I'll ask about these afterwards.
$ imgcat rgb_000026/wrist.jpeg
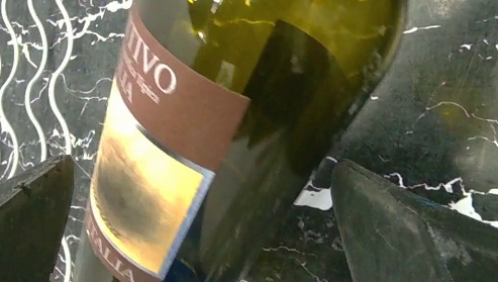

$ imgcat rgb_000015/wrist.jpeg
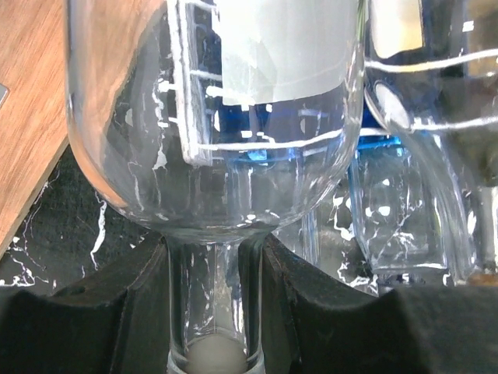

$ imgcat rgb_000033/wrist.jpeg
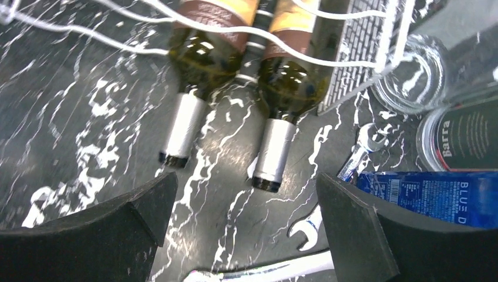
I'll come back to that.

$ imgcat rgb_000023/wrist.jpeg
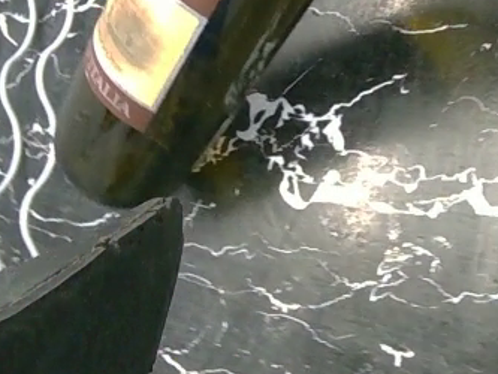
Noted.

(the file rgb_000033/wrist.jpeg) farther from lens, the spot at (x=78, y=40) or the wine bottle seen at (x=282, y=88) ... the spot at (x=78, y=40)
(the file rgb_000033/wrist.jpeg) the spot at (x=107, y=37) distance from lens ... 29.0cm
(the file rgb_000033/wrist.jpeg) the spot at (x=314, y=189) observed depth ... 29.5cm
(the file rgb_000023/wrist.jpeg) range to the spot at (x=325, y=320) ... 32.7cm
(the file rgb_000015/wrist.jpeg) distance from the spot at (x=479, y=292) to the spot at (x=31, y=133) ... 33.2cm
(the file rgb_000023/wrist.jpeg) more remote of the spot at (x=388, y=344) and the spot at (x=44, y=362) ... the spot at (x=388, y=344)
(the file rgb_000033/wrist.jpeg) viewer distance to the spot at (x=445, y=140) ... 26.6cm
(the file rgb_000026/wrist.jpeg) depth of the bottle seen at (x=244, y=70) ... 9.8cm
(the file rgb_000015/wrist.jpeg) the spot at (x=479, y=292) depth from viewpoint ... 3.6cm
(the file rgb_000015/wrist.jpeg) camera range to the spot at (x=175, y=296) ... 11.2cm
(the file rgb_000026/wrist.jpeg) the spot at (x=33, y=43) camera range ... 39.1cm
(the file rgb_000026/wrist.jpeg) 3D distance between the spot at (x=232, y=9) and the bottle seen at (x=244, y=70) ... 1.3cm
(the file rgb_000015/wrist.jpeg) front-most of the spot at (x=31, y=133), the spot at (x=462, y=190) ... the spot at (x=462, y=190)
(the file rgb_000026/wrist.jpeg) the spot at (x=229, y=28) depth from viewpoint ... 9.5cm
